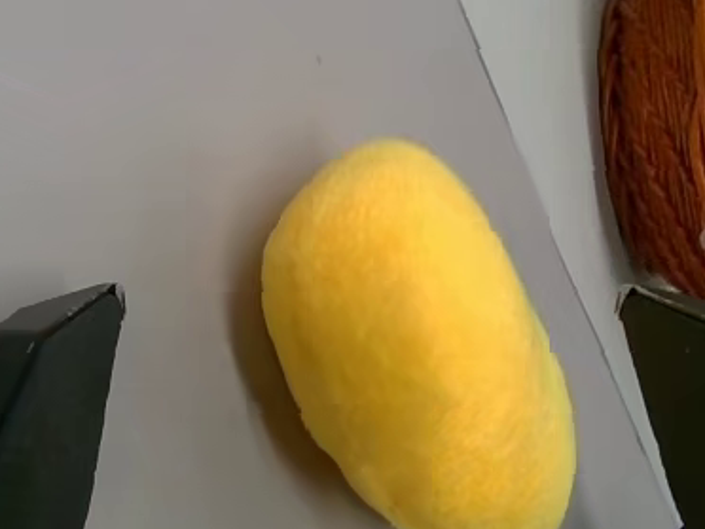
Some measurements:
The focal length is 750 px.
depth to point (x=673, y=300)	9 cm
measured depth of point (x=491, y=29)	28 cm
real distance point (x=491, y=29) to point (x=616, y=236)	14 cm
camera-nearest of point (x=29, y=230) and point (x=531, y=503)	point (x=29, y=230)
